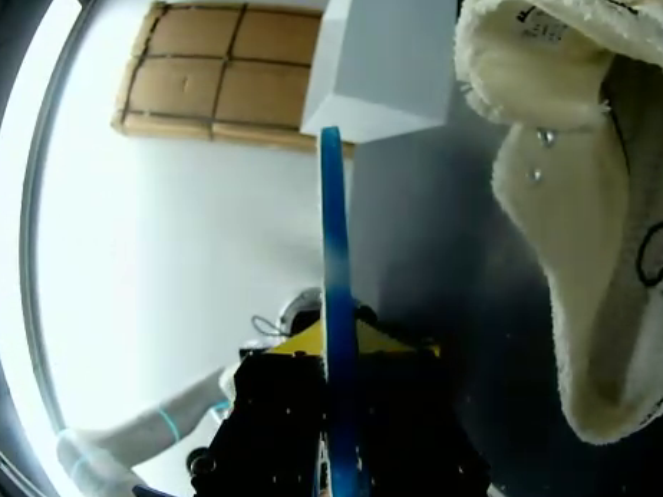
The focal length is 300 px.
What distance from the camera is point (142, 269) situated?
55.08 inches

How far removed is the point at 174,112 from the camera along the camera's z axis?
123.1cm

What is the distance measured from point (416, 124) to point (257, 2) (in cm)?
164.9

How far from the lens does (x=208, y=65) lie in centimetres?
123.1

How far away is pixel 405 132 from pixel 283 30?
1.32 metres

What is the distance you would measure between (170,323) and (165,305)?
10.7cm

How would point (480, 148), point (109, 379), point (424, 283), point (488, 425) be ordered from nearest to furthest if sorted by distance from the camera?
point (488, 425), point (480, 148), point (424, 283), point (109, 379)

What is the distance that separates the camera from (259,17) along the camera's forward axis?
124.2cm

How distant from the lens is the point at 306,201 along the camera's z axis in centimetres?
152.9

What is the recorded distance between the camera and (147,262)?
140.1 cm

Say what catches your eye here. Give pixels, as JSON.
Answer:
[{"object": "insole", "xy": [336, 233]}]

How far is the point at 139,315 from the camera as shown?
1415 millimetres

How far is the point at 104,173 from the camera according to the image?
128.7cm

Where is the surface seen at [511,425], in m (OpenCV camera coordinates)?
(0.137, 0.145, 0.178)

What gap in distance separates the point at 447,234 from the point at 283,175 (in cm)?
128.6

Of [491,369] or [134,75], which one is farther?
[134,75]

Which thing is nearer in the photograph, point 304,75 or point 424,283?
point 424,283

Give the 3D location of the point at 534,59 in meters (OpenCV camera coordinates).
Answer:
(0.075, -0.067, 0.076)
